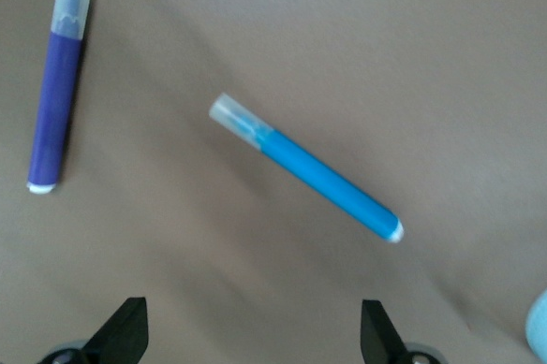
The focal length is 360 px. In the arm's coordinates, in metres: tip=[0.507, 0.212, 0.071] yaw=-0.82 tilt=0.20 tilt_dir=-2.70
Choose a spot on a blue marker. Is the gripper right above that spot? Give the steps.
Blue marker: pixel (227, 110)
Going straight down, the gripper lands at: (271, 233)
Gap right in the picture ≈ -0.023 m
Gap up in the picture ≈ 0.079 m
Picture right, in the arm's axes = (cos(yaw), sin(yaw)) = (cos(-0.82), sin(-0.82)) = (0.682, -0.731)
Picture up, in the arm's axes = (-sin(yaw), cos(yaw)) = (0.731, 0.682)
Move = gap right · picture right + gap up · picture up = -0.023 · (0.682, -0.731) + 0.079 · (0.731, 0.682) = (0.042, 0.071) m
Target = tip + move = (0.507, 0.212) + (0.042, 0.071) = (0.549, 0.283) m
Distance to move = √(0.042² + 0.071²) = 0.082 m
Lined up (within 0.02 m)? 0.082 ≥ 0.02, so no
